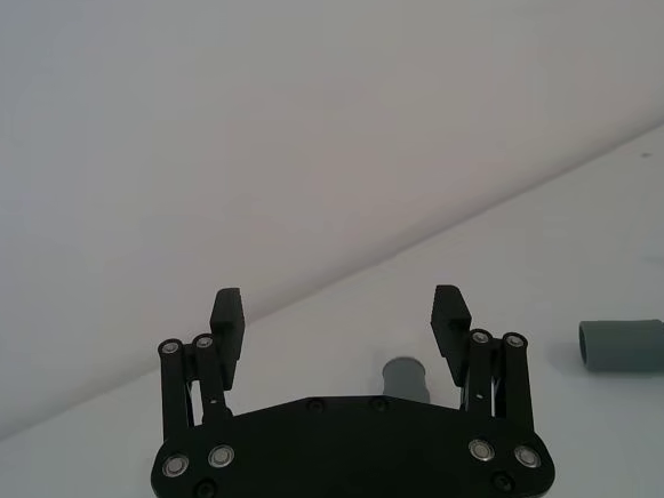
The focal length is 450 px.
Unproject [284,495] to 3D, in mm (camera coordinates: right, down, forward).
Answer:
(-9, 44, 79)

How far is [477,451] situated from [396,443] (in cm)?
1.6

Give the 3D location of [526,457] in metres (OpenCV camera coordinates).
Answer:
(0.038, 0.041, 0.088)

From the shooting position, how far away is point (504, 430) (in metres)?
0.093

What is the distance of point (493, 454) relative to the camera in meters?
0.088

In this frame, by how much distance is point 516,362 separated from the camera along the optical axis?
0.120 m

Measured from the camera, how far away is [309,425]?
91 mm

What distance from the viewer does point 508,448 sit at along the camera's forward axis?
0.291 ft

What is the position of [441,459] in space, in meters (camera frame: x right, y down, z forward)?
(0.021, 0.040, 0.085)

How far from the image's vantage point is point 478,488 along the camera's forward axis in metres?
0.080

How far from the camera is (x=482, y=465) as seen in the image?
0.278ft

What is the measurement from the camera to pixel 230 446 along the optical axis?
8.9 cm

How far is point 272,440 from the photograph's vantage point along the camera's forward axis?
8.9cm
